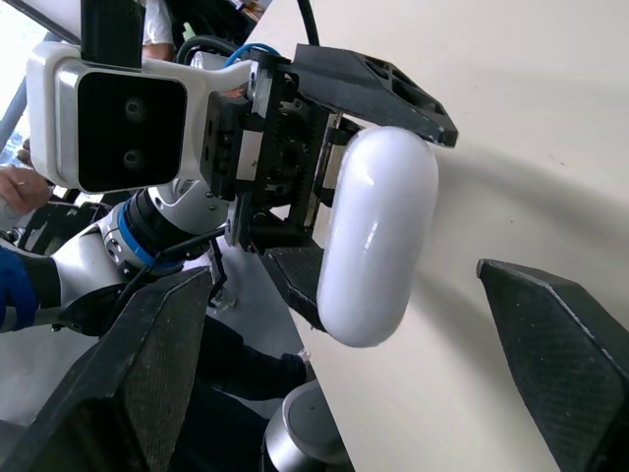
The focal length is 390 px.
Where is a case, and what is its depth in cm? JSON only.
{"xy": [378, 231], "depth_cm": 7.7}
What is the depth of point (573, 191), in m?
0.159
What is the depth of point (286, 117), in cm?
15.1
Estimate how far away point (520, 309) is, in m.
0.082
